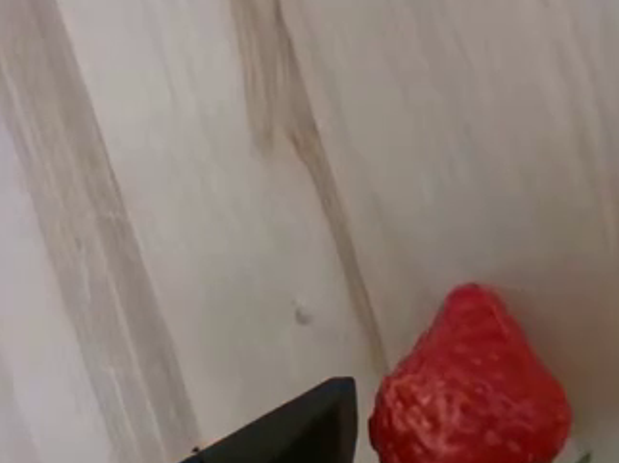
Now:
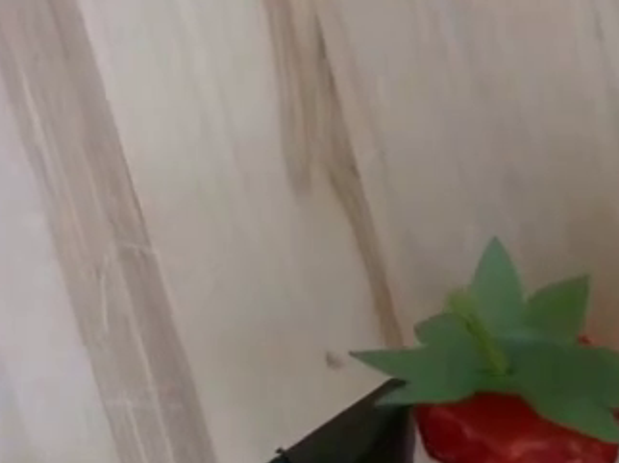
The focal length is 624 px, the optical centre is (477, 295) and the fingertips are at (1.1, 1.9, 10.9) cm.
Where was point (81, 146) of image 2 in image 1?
[59, 122]
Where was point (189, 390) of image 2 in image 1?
[167, 353]
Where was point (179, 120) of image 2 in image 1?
[149, 92]
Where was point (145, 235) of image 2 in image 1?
[120, 203]
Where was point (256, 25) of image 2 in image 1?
out of view
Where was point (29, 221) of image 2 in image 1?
[13, 198]
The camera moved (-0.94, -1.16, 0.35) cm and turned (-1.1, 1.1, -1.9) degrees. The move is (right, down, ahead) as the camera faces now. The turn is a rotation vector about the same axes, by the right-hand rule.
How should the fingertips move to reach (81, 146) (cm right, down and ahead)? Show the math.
In image 1: (59, 122)
Lens distortion: small
With the camera's turn undone = (59, 122) rotated by (1.1, -1.1, 1.9) degrees = (45, 92)
Parallax in y = 92 − 146 = -54 px
Pixels from centre = 92 − 295 = -203 px
Depth = (focal length × move down − pixels from centre × move ahead) / parallax = (624 × (-1.16) − (-203) × 0.35) / (-54) = (-723.84 − (-71.05)) / (-54) = -652.79 / (-54) = 12.1 cm
Right of the camera = (x − centre x) × depth / focal length = (81 − 477) × 12.1 / 624 = -7.7 cm
Down from the camera = (y − centre y) × depth / focal length = (146 − 295) × 12.1 / 624 = -2.9 cm
From the fingertips = (right, down, depth) − fingertips = (-7.7, -2.9, 12.1) − (1.1, 1.9, 10.9) = (-8.8, -4.8, 1.2) cm
Between the fingers? no
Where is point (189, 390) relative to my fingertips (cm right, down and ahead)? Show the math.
In image 1: (167, 353)
Lens distortion: small
With the camera's turn undone = (167, 353) rotated by (1.1, -1.1, 1.9) degrees = (151, 331)
Parallax in y = 331 − 390 = -59 px
Pixels from centre = 331 − 295 = 36 px
Depth = (focal length × move down − pixels from centre × move ahead) / parallax = (624 × (-1.16) − 36 × 0.35) / (-59) = (-723.84 − 12.6) / (-59) = -736.44 / (-59) = 12.5 cm
Right of the camera = (x − centre x) × depth / focal length = (189 − 477) × 12.5 / 624 = -5.8 cm
Down from the camera = (y − centre y) × depth / focal length = (390 − 295) × 12.5 / 624 = 1.9 cm
From the fingertips = (right, down, depth) − fingertips = (-5.8, 1.9, 12.5) − (1.1, 1.9, 10.9) = (-6.9, 0.0, 1.6) cm
Between the fingers? no
